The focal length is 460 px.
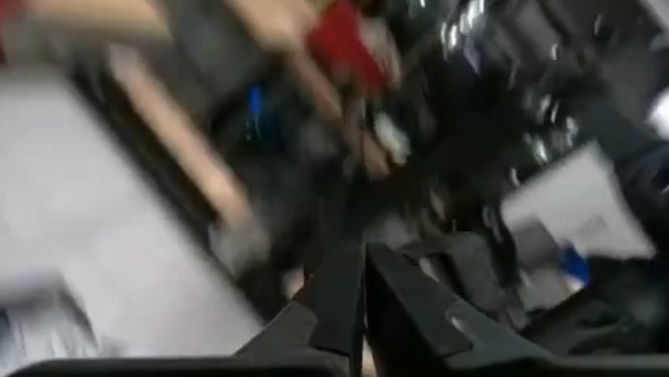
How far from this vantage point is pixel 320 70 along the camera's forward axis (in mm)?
2123

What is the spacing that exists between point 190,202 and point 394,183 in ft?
0.96

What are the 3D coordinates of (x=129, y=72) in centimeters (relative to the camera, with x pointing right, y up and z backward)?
(-31.3, 17.7, -69.0)

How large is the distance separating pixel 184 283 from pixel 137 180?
14.9cm

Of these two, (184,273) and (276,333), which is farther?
(184,273)

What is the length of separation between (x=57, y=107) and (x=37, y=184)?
0.13 meters

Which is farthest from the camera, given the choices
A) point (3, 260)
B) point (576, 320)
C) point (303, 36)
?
point (303, 36)

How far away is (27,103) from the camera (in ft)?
1.65

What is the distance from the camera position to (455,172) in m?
0.50

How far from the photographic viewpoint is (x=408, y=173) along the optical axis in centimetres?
51.9

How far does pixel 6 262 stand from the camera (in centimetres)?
38.0

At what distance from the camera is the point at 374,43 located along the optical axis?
2317 millimetres

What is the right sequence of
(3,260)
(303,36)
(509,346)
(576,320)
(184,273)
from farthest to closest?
1. (303,36)
2. (184,273)
3. (3,260)
4. (576,320)
5. (509,346)

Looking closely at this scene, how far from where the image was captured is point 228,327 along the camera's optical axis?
55.0cm

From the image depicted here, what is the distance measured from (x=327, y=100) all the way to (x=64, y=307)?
5.563ft

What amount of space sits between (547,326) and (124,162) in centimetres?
51.1

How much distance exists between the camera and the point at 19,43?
53.5cm

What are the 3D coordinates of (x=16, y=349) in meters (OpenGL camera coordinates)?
(-0.246, -0.124, -0.346)

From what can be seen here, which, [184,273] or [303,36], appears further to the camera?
[303,36]

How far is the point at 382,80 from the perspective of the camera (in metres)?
2.20

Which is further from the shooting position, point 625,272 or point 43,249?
point 43,249

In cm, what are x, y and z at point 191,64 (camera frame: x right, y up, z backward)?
(-86.3, 74.6, -275.4)

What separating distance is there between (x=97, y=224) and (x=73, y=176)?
0.209 ft
